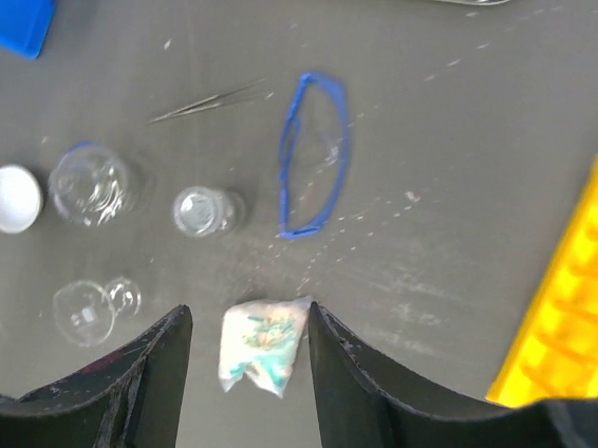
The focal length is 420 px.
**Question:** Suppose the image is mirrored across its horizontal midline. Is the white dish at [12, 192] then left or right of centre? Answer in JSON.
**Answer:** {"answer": "left"}

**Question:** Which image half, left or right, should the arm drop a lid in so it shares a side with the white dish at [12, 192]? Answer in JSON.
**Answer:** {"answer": "left"}

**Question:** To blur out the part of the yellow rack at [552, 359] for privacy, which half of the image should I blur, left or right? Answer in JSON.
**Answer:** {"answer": "right"}

